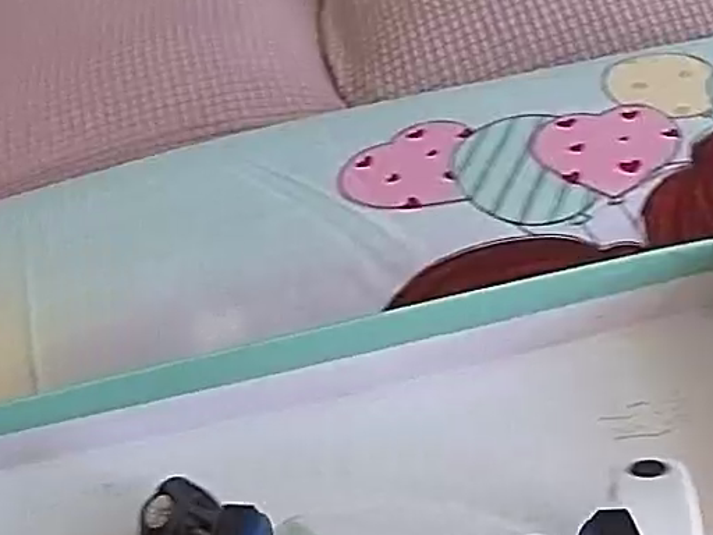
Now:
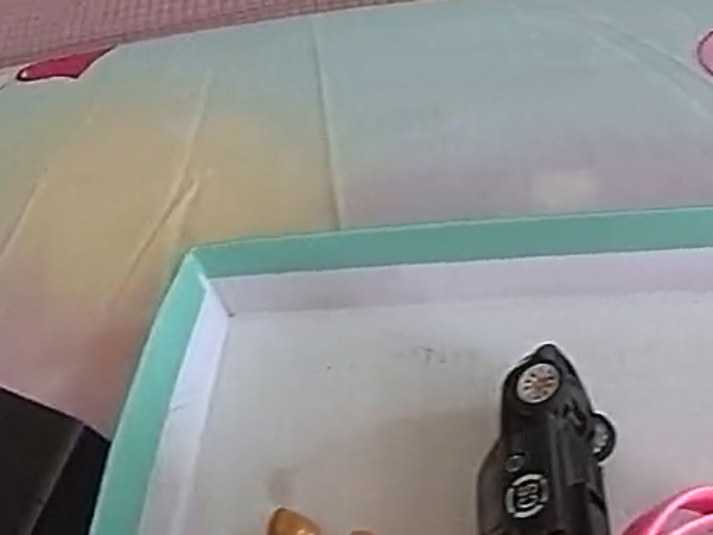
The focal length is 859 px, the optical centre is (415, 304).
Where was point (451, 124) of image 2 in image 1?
[127, 284]
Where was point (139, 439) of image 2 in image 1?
out of view
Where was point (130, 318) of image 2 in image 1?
out of view
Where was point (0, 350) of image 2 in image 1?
out of view
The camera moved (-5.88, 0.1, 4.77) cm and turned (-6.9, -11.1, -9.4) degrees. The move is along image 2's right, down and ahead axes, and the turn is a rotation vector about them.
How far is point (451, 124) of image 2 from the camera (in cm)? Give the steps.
Same point in image 1: (127, 284)
Lens distortion: too large to triangulate
Depth by eye ~ 30.4 cm
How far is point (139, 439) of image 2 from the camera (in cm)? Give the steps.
Same point in image 1: out of view, so can't triangulate
Depth by eye ~ 21.8 cm
